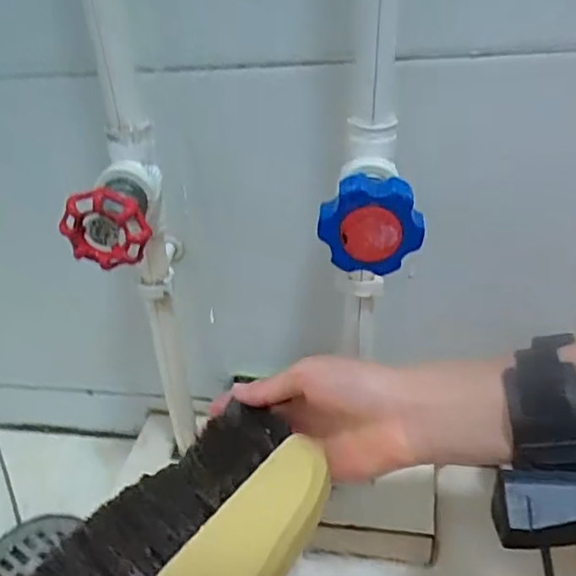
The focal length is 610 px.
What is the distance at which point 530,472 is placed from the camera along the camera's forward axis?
302mm

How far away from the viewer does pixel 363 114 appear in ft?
1.354

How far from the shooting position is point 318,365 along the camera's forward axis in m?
0.366

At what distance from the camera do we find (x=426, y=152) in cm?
43.6

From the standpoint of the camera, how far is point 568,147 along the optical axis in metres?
0.421

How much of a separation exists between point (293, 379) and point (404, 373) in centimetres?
6.6

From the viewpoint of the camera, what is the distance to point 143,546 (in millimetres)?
325

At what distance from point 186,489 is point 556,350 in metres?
0.222

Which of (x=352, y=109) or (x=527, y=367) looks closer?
(x=527, y=367)

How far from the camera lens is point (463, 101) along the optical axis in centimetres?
38.8

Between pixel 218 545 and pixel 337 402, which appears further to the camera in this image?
pixel 337 402

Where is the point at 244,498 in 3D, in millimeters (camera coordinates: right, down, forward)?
(-23, 113, 327)

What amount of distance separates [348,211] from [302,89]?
5.22 inches

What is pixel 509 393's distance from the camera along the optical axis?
32.6cm

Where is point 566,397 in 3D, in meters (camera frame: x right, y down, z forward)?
(0.144, 0.057, 0.315)

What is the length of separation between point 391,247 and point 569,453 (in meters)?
0.137

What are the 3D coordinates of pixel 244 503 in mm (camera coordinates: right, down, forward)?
(-23, 115, 325)

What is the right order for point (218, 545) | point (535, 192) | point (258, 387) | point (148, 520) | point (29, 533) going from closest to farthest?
point (218, 545) → point (148, 520) → point (258, 387) → point (535, 192) → point (29, 533)

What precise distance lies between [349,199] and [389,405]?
0.396 feet

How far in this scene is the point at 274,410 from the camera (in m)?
0.392

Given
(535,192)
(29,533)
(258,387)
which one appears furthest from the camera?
(29,533)

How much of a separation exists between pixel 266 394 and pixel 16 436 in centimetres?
38.1

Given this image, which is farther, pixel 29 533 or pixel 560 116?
pixel 29 533
